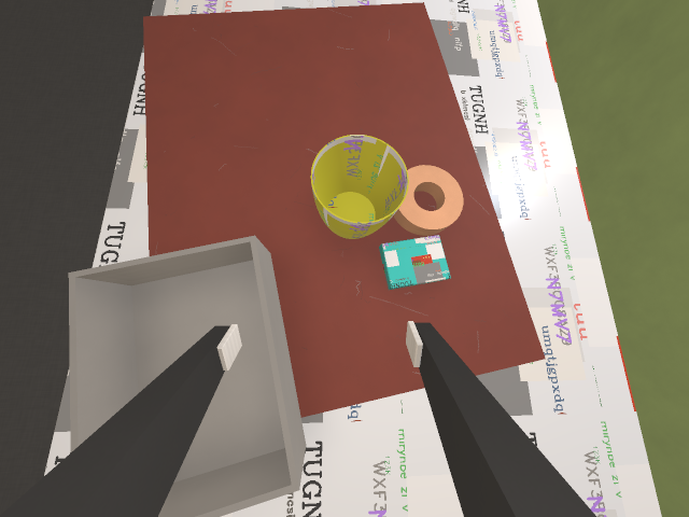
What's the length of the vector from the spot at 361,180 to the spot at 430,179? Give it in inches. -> 3 in
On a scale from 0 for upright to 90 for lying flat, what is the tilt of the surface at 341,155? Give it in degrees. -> 4 degrees
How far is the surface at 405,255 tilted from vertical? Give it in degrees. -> 90 degrees
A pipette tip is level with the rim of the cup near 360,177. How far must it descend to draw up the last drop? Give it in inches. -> 3 in
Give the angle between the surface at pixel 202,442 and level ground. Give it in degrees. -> 0 degrees
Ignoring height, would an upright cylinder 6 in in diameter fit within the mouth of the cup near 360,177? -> no
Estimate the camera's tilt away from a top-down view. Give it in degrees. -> 14 degrees
